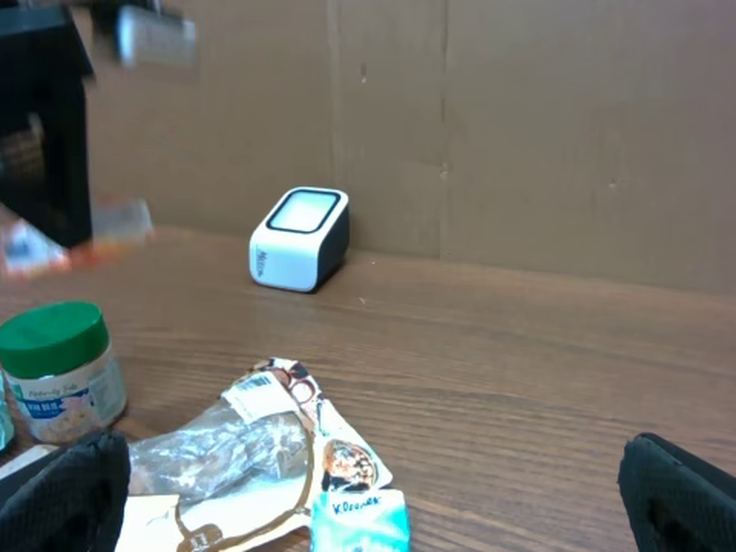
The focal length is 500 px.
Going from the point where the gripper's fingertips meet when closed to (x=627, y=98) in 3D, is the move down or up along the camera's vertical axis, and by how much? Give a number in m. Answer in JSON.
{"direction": "up", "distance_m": 0.218}

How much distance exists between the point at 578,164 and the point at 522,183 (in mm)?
65

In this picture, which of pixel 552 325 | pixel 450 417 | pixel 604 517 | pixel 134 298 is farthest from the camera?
pixel 134 298

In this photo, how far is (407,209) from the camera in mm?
647

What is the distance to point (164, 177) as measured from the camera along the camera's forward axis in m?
0.78

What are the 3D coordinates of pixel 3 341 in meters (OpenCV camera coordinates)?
(-0.243, 0.044, 0.339)

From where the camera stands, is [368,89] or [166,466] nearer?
[166,466]

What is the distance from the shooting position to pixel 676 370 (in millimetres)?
421

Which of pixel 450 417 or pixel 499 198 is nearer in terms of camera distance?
pixel 450 417

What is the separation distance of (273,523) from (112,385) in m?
0.17

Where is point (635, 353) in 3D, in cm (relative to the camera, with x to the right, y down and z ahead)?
(24.6, 7.1, 44.7)

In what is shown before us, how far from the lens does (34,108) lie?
0.22 meters

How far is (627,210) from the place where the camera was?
54.7 centimetres

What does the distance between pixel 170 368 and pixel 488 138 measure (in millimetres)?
415

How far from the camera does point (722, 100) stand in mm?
473

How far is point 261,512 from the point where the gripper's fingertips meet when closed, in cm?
23.4

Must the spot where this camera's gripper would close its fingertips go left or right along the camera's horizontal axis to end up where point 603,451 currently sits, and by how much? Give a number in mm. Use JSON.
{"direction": "right", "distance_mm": 161}

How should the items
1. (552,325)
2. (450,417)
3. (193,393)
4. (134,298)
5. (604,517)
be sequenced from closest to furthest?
(604,517)
(450,417)
(193,393)
(552,325)
(134,298)

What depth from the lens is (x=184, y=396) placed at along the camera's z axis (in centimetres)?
41.4

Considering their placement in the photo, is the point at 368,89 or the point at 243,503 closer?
the point at 243,503

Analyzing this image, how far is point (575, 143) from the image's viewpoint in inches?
21.20

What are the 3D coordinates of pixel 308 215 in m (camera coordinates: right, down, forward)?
(-0.069, -0.072, 0.592)

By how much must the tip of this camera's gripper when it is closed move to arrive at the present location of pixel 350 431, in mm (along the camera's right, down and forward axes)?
(-15, 73, 249)

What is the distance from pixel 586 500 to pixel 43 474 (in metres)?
0.32

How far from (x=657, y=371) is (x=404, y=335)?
226mm

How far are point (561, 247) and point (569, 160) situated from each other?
0.11 metres

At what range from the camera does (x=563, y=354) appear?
0.45 meters
